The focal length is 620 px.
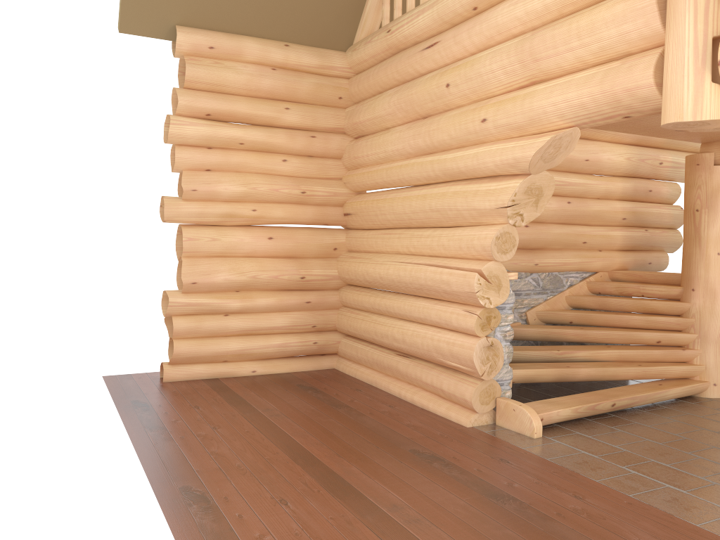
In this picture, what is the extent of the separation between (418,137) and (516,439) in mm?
3337

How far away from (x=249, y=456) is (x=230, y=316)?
3.19m

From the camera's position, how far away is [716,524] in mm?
4049

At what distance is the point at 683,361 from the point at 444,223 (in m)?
3.51

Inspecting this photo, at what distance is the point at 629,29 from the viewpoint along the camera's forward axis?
14.6 ft

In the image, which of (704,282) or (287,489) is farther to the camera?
(704,282)

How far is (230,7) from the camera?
25.1 ft

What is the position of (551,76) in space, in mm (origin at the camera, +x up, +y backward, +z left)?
(1639, -5276, -1621)

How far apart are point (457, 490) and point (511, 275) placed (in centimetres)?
242

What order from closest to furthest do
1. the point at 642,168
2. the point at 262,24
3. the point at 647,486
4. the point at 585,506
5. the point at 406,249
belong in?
the point at 585,506 < the point at 647,486 < the point at 406,249 < the point at 262,24 < the point at 642,168

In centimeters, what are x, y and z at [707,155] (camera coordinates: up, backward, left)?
(136, -736, -410)

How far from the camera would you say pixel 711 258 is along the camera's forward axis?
7.41m

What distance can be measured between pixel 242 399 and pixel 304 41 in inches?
186

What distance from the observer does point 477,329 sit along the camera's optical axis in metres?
6.03

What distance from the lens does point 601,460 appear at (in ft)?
17.1

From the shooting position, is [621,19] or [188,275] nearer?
[621,19]

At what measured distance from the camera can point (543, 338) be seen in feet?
25.2

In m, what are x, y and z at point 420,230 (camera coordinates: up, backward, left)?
(0.46, -7.19, -0.69)

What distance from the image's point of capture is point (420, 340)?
22.4ft

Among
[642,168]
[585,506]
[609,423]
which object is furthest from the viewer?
[642,168]

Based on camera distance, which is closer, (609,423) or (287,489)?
(287,489)

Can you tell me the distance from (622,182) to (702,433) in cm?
378

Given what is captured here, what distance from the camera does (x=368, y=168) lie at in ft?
26.6
